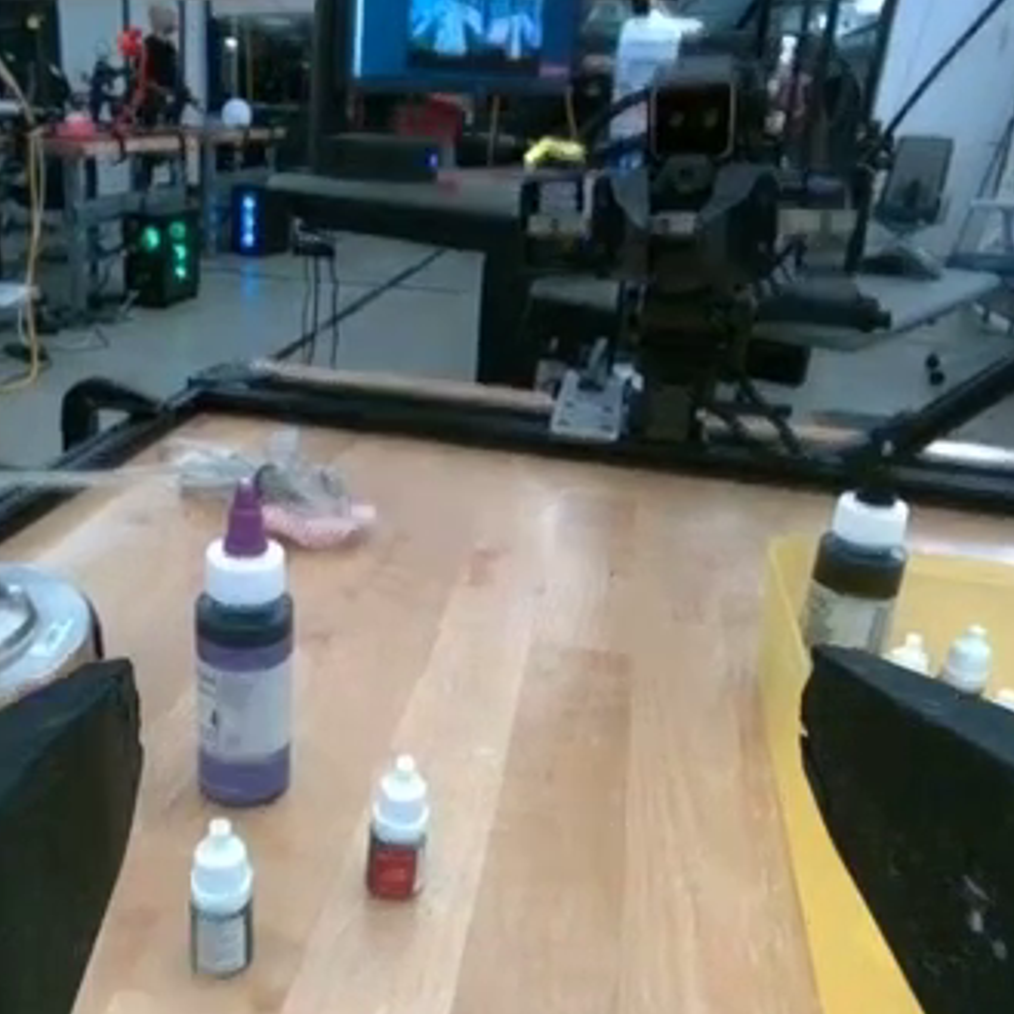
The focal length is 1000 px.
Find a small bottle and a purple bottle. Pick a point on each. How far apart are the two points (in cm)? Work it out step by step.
Small bottle: pixel (223, 873), depth ~ 28.2 cm
Purple bottle: pixel (245, 614), depth ~ 33.3 cm
Gap in the image plane ~ 6.8 cm
Depth gap = 33.3 - 28.2 = 5.1 cm
Distance = sqrt(gap in the image plane**2 + depth gap**2) = sqrt(6.8**2 + 5.1**2) = 8.5 cm
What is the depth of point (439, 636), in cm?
48.5
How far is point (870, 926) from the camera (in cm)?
32.0
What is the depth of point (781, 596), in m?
0.414
